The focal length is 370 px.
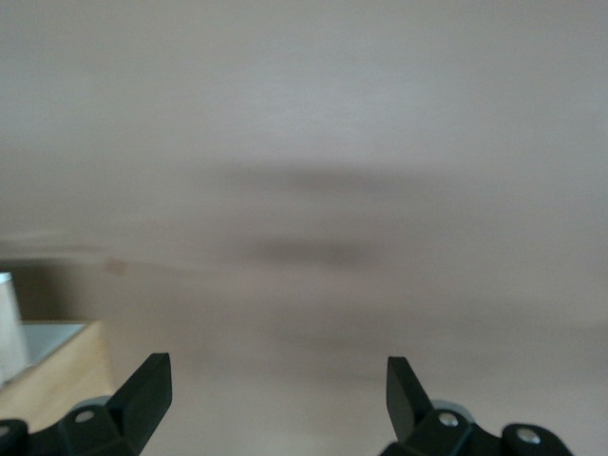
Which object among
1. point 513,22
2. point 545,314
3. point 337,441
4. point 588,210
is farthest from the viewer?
point 337,441

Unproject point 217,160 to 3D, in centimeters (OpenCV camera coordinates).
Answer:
(-11.6, -9.1, 47.8)

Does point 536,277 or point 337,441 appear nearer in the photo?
point 536,277

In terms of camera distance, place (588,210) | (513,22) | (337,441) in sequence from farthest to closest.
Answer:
(337,441)
(588,210)
(513,22)

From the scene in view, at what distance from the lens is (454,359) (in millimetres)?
535

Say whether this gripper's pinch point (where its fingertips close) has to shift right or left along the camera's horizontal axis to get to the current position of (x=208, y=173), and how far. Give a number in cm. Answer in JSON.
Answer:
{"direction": "left", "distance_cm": 11.8}

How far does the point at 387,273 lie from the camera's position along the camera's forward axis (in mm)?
506

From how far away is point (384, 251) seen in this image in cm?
49.9

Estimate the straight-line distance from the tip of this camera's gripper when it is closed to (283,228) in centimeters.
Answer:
33.9

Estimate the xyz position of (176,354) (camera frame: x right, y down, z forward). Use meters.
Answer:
(-0.197, 0.189, 0.553)

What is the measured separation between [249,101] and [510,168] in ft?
1.122

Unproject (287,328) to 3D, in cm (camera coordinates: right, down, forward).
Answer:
(-2.8, 14.3, 53.3)

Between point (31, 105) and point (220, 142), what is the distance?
25.0 cm

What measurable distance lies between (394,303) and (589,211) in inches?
11.01

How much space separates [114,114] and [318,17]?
0.283 m

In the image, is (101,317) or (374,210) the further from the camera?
(101,317)

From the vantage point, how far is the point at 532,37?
1.403 ft

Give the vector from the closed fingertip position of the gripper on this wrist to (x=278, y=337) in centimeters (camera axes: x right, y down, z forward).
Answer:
(-3.0, 9.9, 37.4)

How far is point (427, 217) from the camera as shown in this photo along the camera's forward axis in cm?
48.5

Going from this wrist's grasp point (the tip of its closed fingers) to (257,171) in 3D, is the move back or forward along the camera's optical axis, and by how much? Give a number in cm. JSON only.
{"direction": "forward", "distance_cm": 31.6}

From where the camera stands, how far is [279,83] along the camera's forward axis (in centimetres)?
45.2

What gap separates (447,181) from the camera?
0.473m

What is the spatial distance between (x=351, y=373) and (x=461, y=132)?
371 millimetres

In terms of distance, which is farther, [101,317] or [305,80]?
[101,317]

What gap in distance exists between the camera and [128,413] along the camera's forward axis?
114mm

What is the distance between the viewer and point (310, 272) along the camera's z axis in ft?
1.676

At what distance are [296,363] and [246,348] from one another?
0.257ft
